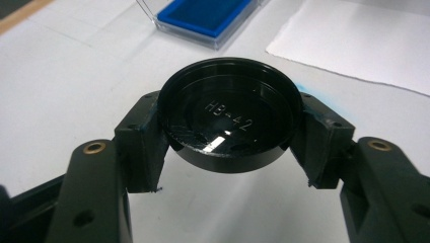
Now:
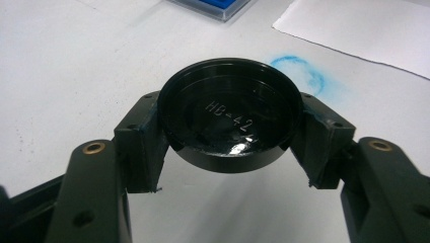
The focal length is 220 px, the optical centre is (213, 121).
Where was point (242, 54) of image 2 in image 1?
hidden
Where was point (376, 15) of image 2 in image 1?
[372, 30]
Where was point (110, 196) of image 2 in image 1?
on the gripper
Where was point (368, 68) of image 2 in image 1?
[368, 89]
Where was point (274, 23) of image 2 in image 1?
[267, 47]
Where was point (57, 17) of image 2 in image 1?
[55, 58]
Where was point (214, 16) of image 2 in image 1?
[206, 45]
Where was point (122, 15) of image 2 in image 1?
[116, 50]
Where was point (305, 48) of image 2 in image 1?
[301, 71]
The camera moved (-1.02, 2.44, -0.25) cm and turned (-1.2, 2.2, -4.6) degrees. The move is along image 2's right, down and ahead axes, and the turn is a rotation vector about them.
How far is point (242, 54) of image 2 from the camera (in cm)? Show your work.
Match in image 1: hidden, so can't triangulate
Depth ≈ 19.8 cm
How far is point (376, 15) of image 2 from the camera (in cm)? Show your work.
Match in image 1: (372, 30)
Lens distortion: small
Corrected for the turn = (372, 30) rotated by (1.2, -2.2, 4.6) degrees = (367, 40)
Shift in y = 40 − 15 = 25 px
Pixels from centre = 40 − 121 = -81 px
Depth = (focal length × move down − pixels from centre × move ahead) ÷ shift = (220 × 2.44 − (-81) × (-0.25)) ÷ 25 = (536.8 − 20.25) ÷ 25 = 516.55 ÷ 25 = 20.7 cm
